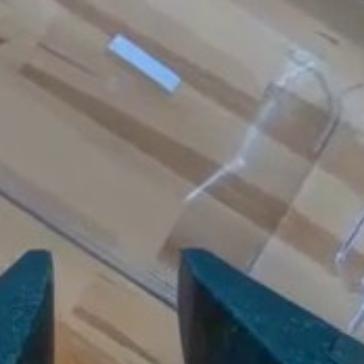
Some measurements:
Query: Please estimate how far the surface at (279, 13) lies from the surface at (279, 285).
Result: Around 147 mm, point to point.
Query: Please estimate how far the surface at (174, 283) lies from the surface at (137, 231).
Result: Around 33 mm, point to point.
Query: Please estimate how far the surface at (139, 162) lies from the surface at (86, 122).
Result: Around 35 mm, point to point.
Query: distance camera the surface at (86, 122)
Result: Around 355 mm.
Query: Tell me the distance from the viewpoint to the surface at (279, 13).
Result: That's 384 mm.
